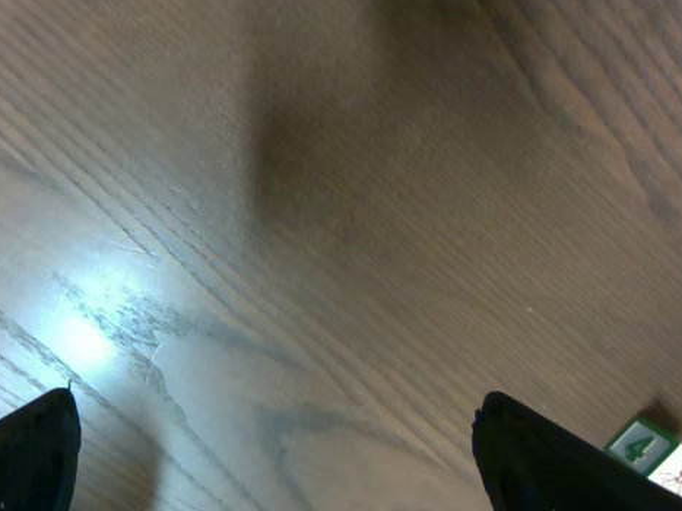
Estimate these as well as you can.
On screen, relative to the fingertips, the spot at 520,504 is lower.
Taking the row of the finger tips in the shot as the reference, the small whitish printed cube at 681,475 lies below it.
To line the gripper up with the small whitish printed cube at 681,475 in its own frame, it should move 21.2 cm to the right and 14.2 cm down.
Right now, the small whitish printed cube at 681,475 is 27.3 cm from the gripper tips.
